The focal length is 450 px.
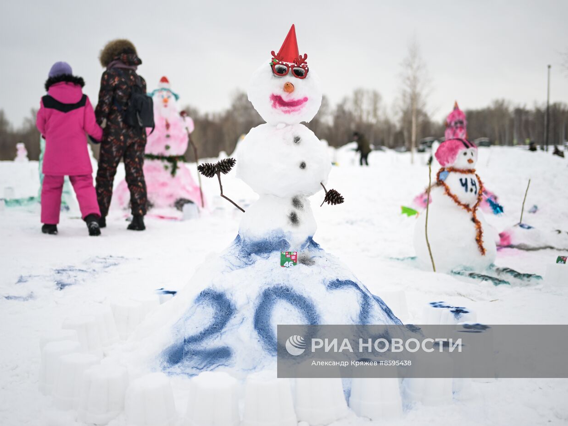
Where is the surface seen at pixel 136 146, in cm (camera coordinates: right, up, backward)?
(-203, 91, -612)

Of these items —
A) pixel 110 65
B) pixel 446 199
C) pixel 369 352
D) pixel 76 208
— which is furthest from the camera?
pixel 76 208

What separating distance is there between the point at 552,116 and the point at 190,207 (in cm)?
4967

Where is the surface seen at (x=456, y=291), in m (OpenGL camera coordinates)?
(1.55, -0.70, -4.03)

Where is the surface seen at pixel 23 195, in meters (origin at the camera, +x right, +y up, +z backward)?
(-5.76, 0.39, -9.80)

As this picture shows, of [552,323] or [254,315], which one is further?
[552,323]

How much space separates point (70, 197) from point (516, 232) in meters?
7.09

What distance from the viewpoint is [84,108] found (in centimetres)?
539

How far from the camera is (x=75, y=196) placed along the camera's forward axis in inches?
330

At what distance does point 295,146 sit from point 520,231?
15.7ft

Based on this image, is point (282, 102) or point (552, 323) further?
point (552, 323)

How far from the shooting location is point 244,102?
3082 cm

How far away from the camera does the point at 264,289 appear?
2.38m

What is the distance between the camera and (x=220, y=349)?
2.30 m

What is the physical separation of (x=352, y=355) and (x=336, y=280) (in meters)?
0.41

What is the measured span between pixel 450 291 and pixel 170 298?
245 cm

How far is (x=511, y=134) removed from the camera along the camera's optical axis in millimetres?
53387

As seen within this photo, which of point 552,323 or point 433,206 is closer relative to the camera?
point 552,323

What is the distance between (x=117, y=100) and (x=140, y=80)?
496 millimetres

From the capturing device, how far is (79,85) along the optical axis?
5.37 meters

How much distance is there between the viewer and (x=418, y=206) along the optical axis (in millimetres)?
5393

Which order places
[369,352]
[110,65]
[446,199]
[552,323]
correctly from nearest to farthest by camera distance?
1. [369,352]
2. [552,323]
3. [446,199]
4. [110,65]

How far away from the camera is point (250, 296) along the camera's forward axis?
2.39m
